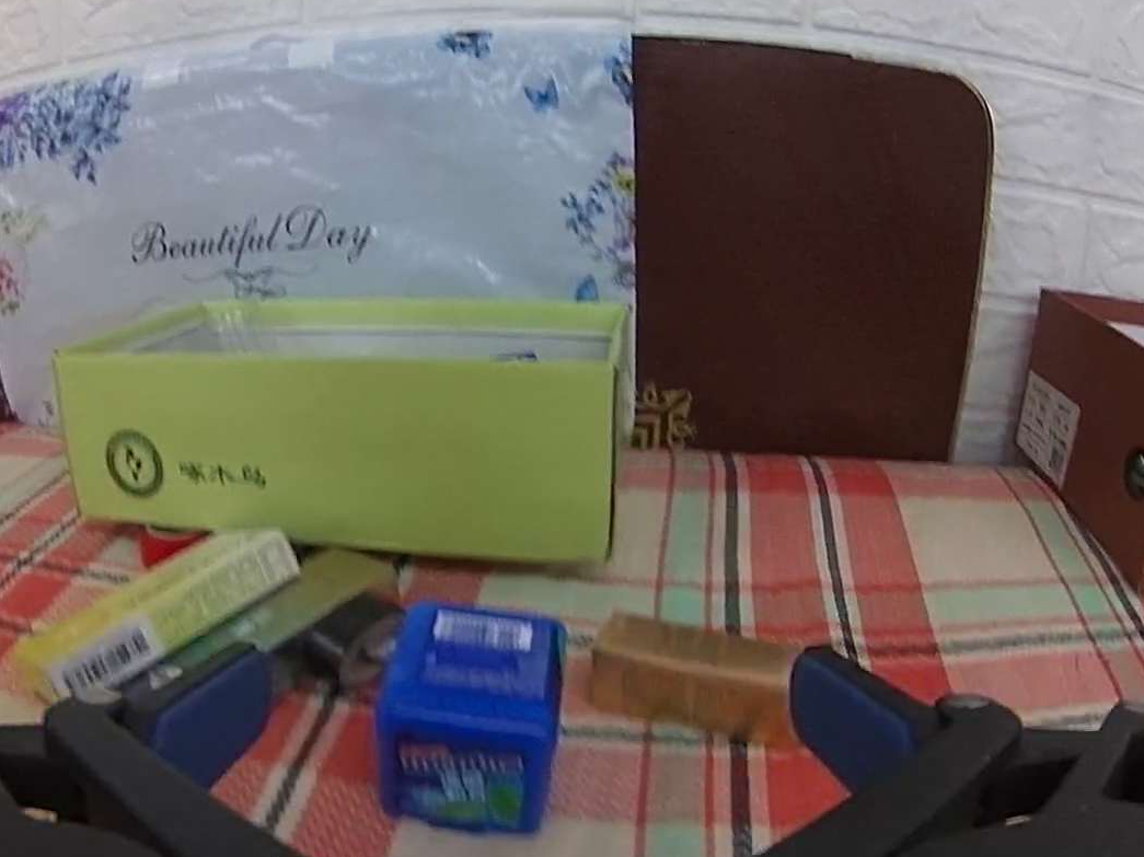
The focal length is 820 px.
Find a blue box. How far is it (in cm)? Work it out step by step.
Location: (468, 718)
Edges: (376, 708), (557, 730)
Apparent size = sqrt((557 - 376)**2 + (730 - 708)**2) = 182 px
Real size ~ 5.3 cm
Depth = focal length * real size / apparent size = 820 * 5.3 / 182 = 23.9 cm
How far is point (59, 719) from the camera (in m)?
0.078
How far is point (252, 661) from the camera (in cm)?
12.0
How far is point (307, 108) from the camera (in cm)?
44.0
